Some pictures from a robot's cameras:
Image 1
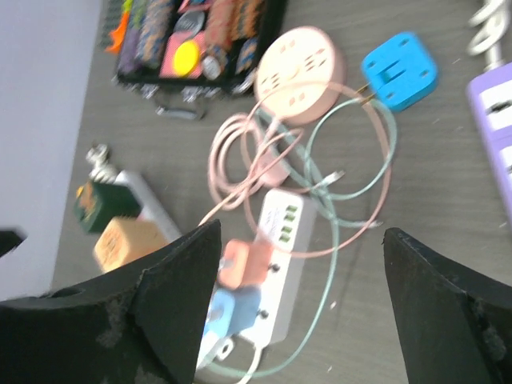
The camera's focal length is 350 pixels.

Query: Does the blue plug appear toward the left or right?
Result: Right
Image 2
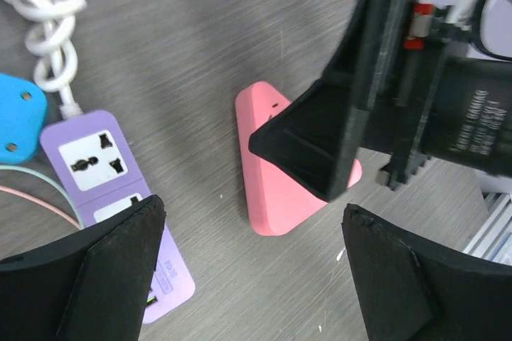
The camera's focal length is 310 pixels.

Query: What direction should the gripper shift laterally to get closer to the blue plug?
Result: Left
